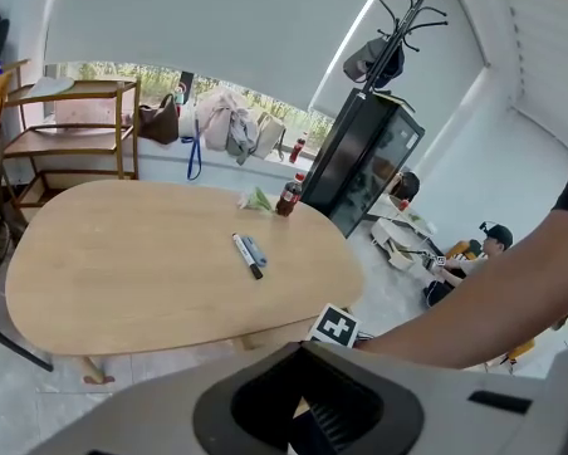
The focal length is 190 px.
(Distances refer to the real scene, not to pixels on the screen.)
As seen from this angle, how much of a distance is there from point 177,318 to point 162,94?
1272 millimetres

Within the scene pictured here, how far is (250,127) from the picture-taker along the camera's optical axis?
1093 millimetres

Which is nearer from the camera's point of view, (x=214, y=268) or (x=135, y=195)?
(x=214, y=268)

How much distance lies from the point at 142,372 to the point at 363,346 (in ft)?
1.163

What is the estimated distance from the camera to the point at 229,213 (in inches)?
22.88

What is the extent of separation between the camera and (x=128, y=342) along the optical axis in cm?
23.2

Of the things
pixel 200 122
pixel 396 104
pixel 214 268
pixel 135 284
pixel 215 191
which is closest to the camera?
pixel 135 284

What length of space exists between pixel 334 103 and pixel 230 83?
2.537 ft

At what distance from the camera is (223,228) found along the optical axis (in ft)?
1.716

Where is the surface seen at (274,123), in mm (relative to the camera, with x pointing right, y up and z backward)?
(-63, 648, -1121)

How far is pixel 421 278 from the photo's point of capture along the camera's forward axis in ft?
5.723

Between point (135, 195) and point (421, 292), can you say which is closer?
point (135, 195)

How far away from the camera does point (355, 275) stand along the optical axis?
1.942 feet

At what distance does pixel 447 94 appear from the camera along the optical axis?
1.444 metres

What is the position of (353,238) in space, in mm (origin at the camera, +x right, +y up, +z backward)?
(672, -98, -1755)

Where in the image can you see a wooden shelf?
[68, 136]

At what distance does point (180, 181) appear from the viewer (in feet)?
3.742

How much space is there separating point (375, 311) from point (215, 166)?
143.9cm

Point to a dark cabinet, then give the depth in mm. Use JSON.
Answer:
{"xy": [362, 161], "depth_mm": 1052}
